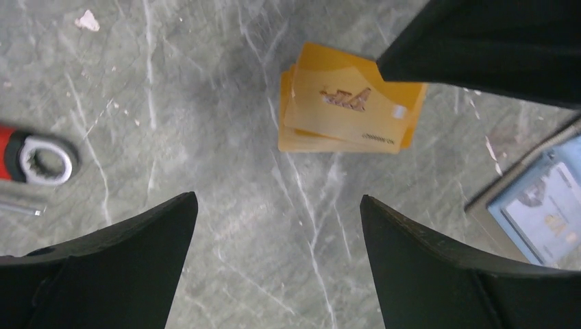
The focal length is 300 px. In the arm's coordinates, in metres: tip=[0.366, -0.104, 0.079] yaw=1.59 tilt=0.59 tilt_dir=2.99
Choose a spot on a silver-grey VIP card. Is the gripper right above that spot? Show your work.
Silver-grey VIP card: pixel (543, 212)
Where the gripper would land: (271, 162)
Offset right in the picture: about 0.221 m
Offset up in the picture: about -0.042 m
Picture right, in the arm's axes = (cos(yaw), sin(yaw)) = (cos(1.59), sin(1.59)) = (-0.019, 1.000)
Picture up, in the arm's axes = (-sin(yaw), cos(yaw)) = (-1.000, -0.019)
Move = offset right * picture right + offset up * picture up = 0.221 * (-0.019, 1.000) + (-0.042) * (-1.000, -0.019) = (0.038, 0.222) m
New position = tip + move = (0.366, -0.104) + (0.038, 0.222) = (0.404, 0.118) m
Distance to move = sqrt(0.038^2 + 0.222^2) = 0.225 m
Lined up (within 0.02 m)? 0.225 >= 0.02, so no
